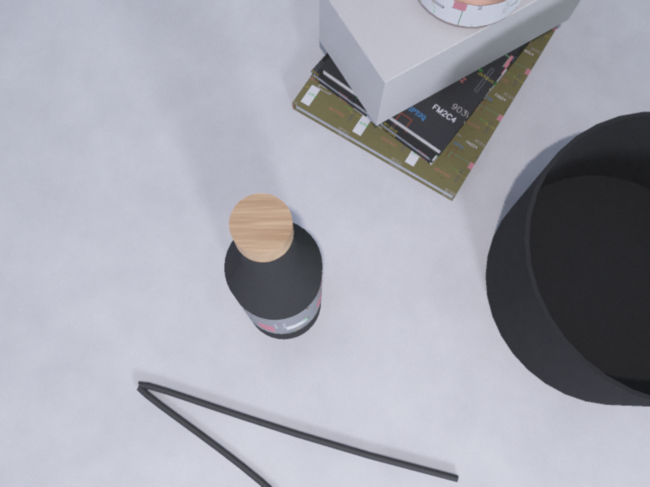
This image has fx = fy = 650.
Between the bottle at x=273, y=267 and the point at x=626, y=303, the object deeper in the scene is the point at x=626, y=303.
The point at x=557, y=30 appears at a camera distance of 598 millimeters.
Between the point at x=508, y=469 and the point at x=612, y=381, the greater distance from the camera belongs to the point at x=508, y=469.
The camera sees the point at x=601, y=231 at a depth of 547 millimeters.
